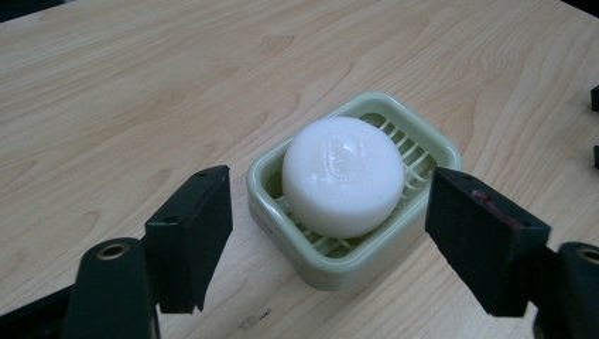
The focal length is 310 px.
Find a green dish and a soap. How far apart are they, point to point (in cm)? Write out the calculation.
Green dish: at (368, 257), depth ≈ 15.5 cm
Soap: at (342, 175), depth ≈ 15.4 cm
Gap in the image plane ≈ 4.4 cm
Depth gap = 15.5 - 15.4 = 0.1 cm
Straight-line distance = sqrt(gap in the image plane^2 + depth gap^2) = sqrt(4.4^2 + 0.1^2) = 4.4 cm
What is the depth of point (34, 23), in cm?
28.2
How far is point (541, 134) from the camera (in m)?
0.24
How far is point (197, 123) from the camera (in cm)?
23.2
